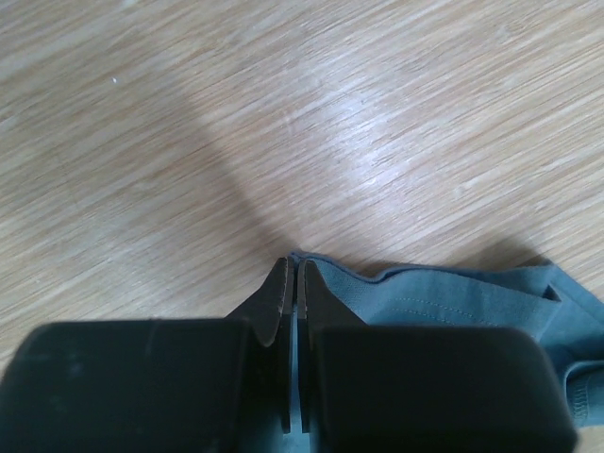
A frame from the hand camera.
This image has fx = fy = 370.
Work out how far pixel (470, 273) is from pixel (456, 106). (Unit: millimeters) No need to be exact. Answer: Straight line: 77 millimetres.
For this image, determine the depth of pixel (470, 273). (Unit: millimeters) No need to be exact. Answer: Roughly 172 millimetres from the viewpoint.
What's the camera depth reading for pixel (134, 216)? (Unit: millimeters) No need to be exact. Answer: That's 136 millimetres.
What distance is pixel (486, 101) from the camera at? (Unit: millimeters) No need to be exact. Answer: Depth: 144 millimetres.
Camera distance of pixel (75, 267)? (Unit: millimeters) No need to be exact. Answer: About 139 millimetres.
What's the z-distance of pixel (426, 17) from the camera? (Unit: millimeters) No need to be exact. Answer: I'd estimate 128 millimetres.
Compute the norm of the vector from pixel (486, 101) to pixel (359, 29). (Unit: millimeters) No need to be exact. Answer: Close to 59 millimetres.
What depth does the camera see pixel (359, 29) at? (Unit: millimeters) No need to be exact. Answer: I'd say 126 millimetres.
